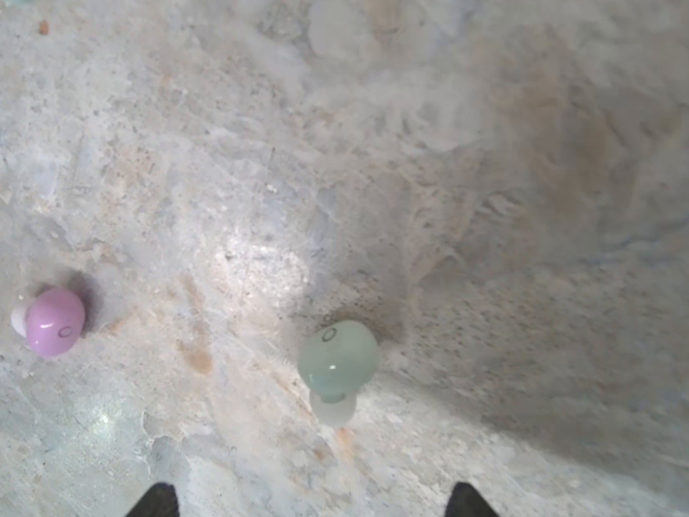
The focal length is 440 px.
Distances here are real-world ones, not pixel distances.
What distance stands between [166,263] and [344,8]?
79mm

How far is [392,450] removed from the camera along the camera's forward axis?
0.125 metres

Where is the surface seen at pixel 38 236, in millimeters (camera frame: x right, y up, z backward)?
(-99, 7, -133)

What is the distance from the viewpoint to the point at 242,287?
0.396ft

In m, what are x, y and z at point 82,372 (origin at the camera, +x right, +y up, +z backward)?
(-0.092, -0.037, -0.147)

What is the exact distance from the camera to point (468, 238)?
0.103m

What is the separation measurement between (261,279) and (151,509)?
0.183ft

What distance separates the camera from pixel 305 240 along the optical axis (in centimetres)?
11.2

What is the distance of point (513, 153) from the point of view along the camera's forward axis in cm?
9.5

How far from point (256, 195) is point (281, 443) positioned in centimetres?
7.2

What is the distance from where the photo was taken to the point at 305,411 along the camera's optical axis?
0.422 feet

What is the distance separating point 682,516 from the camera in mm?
112

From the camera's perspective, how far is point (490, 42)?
0.090 metres

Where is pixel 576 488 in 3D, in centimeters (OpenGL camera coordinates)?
(5.7, -5.3, -11.6)

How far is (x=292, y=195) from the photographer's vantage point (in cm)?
10.9

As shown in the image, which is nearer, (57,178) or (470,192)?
(470,192)

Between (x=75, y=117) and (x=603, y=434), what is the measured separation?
0.512 feet

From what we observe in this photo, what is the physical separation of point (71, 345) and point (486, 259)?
0.126 metres

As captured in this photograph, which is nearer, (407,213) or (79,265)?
(407,213)

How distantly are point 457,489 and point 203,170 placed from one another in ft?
0.301

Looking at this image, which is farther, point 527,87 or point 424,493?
point 424,493
